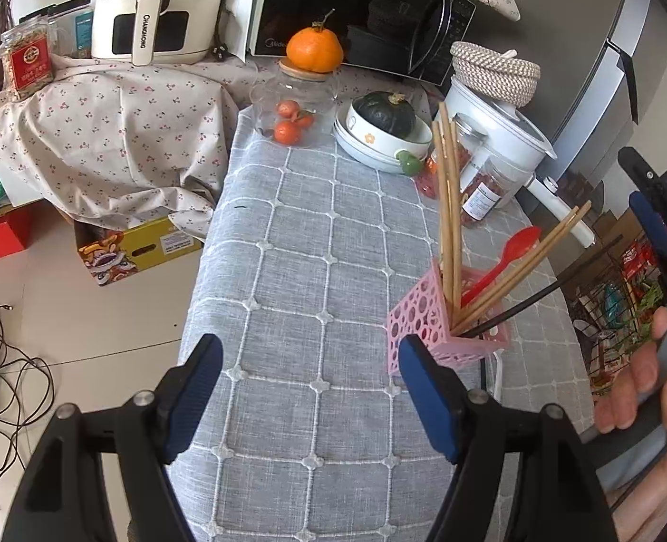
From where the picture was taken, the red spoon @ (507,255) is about 23.5 cm away.
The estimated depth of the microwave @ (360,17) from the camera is 36.7 cm.
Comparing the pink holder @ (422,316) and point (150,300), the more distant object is point (150,300).
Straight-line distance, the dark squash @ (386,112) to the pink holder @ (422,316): 32.8 cm.
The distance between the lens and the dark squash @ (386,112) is 40.2 cm.
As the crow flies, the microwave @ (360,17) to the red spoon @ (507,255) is 45.9 cm.
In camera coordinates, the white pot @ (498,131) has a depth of 37.2 cm.
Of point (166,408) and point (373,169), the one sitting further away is point (373,169).
